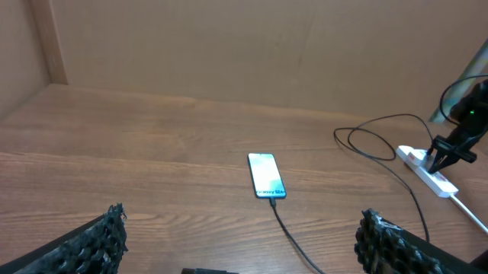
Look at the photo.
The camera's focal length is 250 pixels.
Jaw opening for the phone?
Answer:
Approx. 7.4 cm.
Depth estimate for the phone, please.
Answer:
Approx. 64.1 cm.
